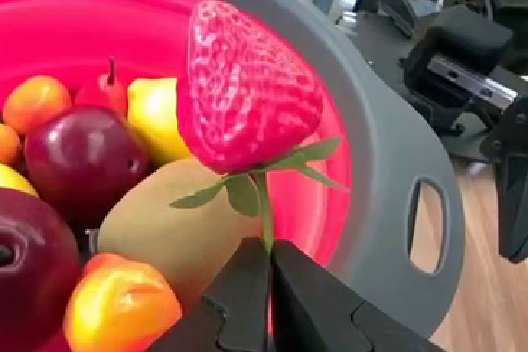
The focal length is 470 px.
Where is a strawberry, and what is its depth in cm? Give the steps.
Position in the image: (250, 88)
Endpoints: (186, 44), (291, 149)
Apparent size = sqrt((291 - 186)**2 + (149 - 44)**2) = 148 px
Actual size ~ 3.2 cm
Distance = focal length * actual size / apparent size = 470 * 3.2 / 148 = 10.2 cm
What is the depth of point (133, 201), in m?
0.15
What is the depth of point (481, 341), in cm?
35.4
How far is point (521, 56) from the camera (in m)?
0.36
